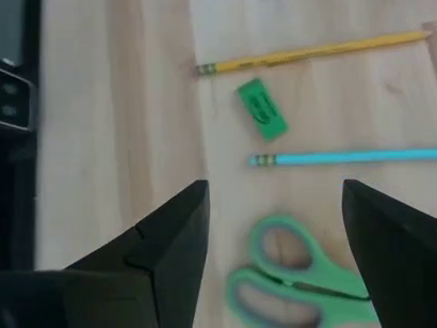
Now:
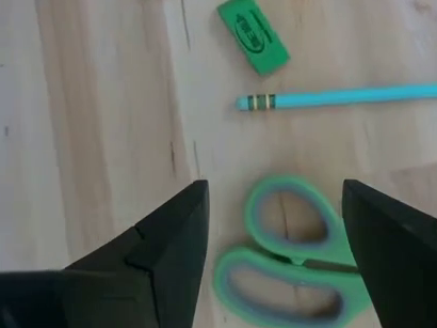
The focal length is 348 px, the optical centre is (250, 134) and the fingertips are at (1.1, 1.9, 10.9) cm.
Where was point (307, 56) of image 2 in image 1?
[302, 126]
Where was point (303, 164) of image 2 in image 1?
[296, 208]
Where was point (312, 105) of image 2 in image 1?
[304, 164]
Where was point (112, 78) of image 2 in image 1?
[160, 138]
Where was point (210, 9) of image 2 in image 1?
[231, 90]
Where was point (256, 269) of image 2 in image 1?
[257, 287]
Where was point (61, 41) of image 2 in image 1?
[127, 110]
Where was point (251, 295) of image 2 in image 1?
[252, 307]
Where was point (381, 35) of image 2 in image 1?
[360, 111]
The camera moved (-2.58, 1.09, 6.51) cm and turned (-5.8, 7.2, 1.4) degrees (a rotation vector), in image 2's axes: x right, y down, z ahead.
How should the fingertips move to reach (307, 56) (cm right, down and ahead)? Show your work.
Same point in image 1: (302, 126)
Lens distortion: small
Without the rotation = (302, 126) rotated by (5.8, -7.2, -1.4) degrees = (257, 90)
Disparity in x = 257 − 307 = -50 px
Pixels from centre = 257 − 250 = 7 px
Depth = (focal length × move right − pixels from centre × move ahead) / disparity = (348 × (-2.58) − 7 × 6.51) / (-50) = (-897.84 − 45.57) / (-50) = -943.41 / (-50) = 18.9 cm
Right of the camera = (x − centre x) × depth / focal length = (307 − 250) × 18.9 / 348 = 3.1 cm
Down from the camera = (y − centre y) × depth / focal length = (56 − 134) × 18.9 / 348 = -4.2 cm
Offset = (right, down, depth) − fingertips = (3.1, -4.2, 18.9) − (1.1, 1.9, 10.9) = (2.0, -6.1, 8.0) cm
Between the fingers? no
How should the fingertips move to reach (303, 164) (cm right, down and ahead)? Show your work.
Same point in image 1: (296, 208)
Lens distortion: small
Without the rotation = (296, 208) rotated by (5.8, -7.2, -1.4) degrees = (253, 171)
Disparity in x = 253 − 303 = -50 px
Pixels from centre = 253 − 250 = 3 px
Depth = (focal length × move right − pixels from centre × move ahead) / disparity = (348 × (-2.58) − 3 × 6.51) / (-50) = (-897.84 − 19.53) / (-50) = -917.37 / (-50) = 18.3 cm
Right of the camera = (x − centre x) × depth / focal length = (303 − 250) × 18.3 / 348 = 2.8 cm
Down from the camera = (y − centre y) × depth / focal length = (164 − 134) × 18.3 / 348 = 1.6 cm
Offset = (right, down, depth) − fingertips = (2.8, 1.6, 18.3) − (1.1, 1.9, 10.9) = (1.7, -0.3, 7.4) cm
Between the fingers? no
